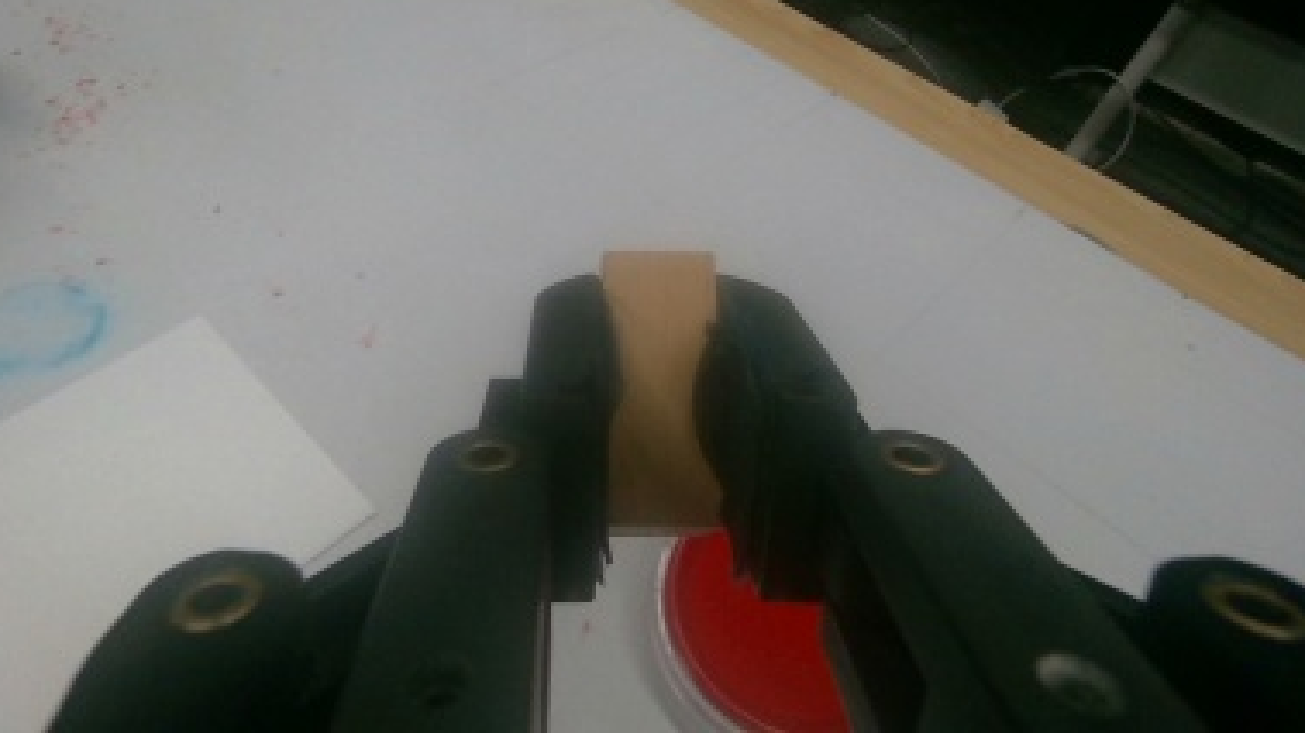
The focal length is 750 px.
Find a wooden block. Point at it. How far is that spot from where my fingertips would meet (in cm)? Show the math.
Where the fingertips would meet: pixel (652, 377), depth: about 11.2 cm
Wooden block: pixel (659, 380), depth: about 10.0 cm
Ahead = object depth - fingertip depth = 10.0 - 11.2 = -1.2 cm
Right of the fingertips: about 0.0 cm
Down from the fingertips: about 0.0 cm
Distance = sqrt(ahead^2 + right^2 + down^2) = sqrt((-1.2)^2 + 0.0^2 + 0.0^2) = 1.2 cm
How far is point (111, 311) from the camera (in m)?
0.279
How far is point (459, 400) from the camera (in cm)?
26.9
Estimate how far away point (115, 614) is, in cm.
21.1
